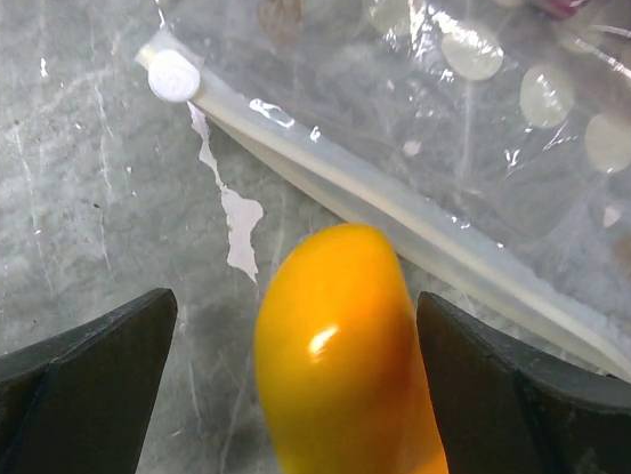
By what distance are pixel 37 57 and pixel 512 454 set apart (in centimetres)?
20.1

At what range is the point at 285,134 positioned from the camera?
18.8 centimetres

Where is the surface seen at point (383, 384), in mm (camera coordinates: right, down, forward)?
(20, 44, 131)

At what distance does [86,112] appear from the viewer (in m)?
0.17

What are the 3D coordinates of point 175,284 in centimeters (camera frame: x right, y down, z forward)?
(-5.6, 1.9, 17.9)

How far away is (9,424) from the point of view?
0.07 meters

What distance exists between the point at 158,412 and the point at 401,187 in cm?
13.8

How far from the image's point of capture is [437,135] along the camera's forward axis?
19.9 cm

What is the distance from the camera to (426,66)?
0.653 feet

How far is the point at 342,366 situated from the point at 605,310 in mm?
159

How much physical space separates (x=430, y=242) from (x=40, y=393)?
15.9 cm

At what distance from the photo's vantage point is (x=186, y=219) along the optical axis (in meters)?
0.18

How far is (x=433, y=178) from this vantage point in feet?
0.65

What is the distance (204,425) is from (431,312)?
0.355 ft

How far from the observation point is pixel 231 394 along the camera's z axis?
0.18 m

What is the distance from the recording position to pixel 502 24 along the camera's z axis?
20.6 centimetres

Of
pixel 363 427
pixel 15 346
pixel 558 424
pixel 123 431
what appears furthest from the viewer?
pixel 15 346

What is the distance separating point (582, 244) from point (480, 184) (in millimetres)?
60

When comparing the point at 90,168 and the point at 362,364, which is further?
the point at 90,168

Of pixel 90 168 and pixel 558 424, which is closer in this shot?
pixel 558 424

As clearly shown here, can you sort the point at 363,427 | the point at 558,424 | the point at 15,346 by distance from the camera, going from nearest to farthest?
the point at 558,424
the point at 363,427
the point at 15,346

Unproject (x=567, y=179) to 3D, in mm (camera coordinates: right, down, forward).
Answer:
(119, -27, 211)

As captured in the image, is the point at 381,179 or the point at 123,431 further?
the point at 381,179
